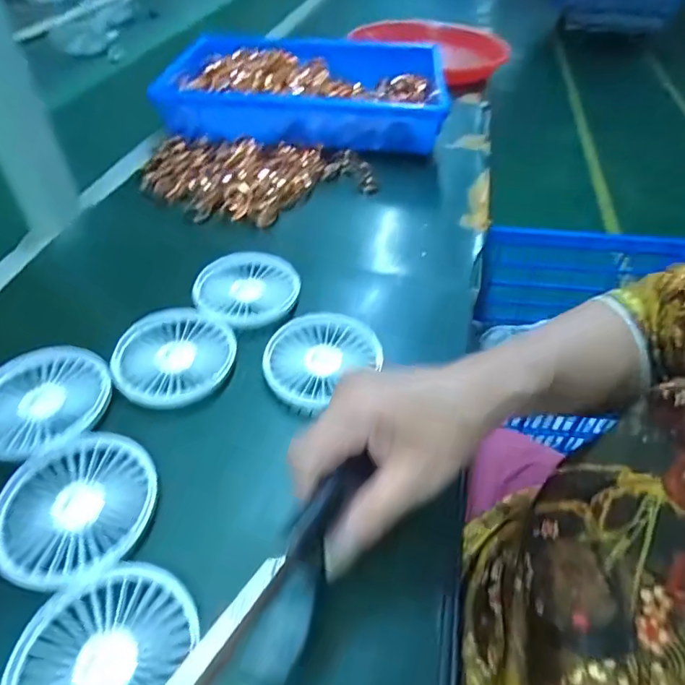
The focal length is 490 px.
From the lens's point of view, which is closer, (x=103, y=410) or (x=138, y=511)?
(x=138, y=511)

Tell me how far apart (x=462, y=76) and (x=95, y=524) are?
2.745 feet

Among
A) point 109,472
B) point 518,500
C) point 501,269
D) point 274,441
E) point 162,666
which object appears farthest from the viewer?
point 501,269

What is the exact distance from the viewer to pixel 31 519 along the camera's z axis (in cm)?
28.8

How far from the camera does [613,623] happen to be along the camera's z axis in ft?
0.647

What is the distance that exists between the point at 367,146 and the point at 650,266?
928 mm

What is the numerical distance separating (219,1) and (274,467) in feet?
5.463

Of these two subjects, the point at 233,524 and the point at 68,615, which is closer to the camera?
the point at 68,615

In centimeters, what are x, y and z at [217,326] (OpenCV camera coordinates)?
(-10.0, -1.3, 39.2)

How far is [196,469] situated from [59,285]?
1.044 feet

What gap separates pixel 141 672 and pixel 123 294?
420 millimetres

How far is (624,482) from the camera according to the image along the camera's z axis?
0.212 metres

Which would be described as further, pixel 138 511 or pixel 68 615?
pixel 138 511

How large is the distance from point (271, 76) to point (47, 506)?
60.8 centimetres

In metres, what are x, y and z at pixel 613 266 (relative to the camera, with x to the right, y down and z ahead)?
(0.663, -0.184, 1.198)

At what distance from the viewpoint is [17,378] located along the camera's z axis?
0.359 meters

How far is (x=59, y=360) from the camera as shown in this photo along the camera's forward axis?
1.210ft

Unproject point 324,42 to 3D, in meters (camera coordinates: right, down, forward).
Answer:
(-0.026, -0.427, 0.698)

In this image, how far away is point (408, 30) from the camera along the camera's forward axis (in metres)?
1.014

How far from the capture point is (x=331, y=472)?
238 mm

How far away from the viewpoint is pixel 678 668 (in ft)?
0.566

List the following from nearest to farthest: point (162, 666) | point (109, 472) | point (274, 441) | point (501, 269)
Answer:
point (162, 666) < point (109, 472) < point (274, 441) < point (501, 269)

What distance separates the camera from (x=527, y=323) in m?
1.288
